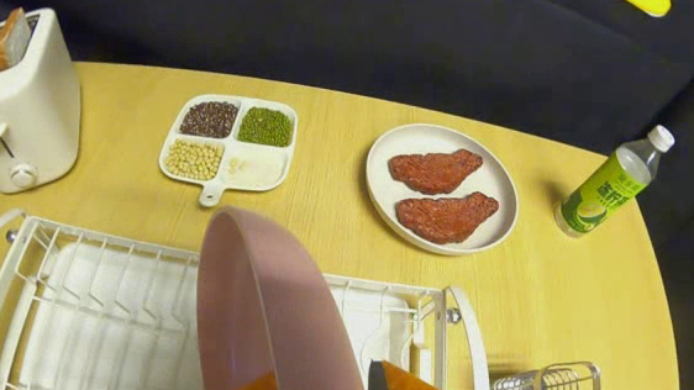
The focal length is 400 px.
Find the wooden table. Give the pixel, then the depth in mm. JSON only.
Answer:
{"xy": [568, 302], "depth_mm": 418}

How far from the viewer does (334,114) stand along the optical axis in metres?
0.537

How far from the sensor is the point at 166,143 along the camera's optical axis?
0.432 metres

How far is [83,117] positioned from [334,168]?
34.8 centimetres

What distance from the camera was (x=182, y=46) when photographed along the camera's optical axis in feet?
1.771

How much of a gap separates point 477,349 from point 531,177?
373 mm

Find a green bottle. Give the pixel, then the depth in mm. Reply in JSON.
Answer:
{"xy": [611, 185], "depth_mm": 407}

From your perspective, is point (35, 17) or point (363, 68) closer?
point (35, 17)

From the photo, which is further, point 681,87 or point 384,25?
point 681,87

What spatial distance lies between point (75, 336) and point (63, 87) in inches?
12.48

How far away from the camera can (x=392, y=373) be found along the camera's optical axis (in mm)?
126

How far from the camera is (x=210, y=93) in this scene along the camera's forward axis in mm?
518

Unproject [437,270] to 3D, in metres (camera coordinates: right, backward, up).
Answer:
(0.096, -0.415, -0.092)

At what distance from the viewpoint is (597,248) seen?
48.2 cm

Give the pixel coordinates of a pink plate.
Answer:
(267, 316)

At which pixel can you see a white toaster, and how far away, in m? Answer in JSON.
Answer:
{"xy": [16, 105], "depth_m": 0.271}

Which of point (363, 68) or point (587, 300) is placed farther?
point (363, 68)

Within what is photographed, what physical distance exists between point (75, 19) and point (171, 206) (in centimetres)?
40.9

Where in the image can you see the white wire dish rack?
(75, 340)

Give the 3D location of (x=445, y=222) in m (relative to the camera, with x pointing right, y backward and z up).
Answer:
(0.109, -0.437, -0.035)

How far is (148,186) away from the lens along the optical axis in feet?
1.336

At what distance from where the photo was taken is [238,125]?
47.7 centimetres
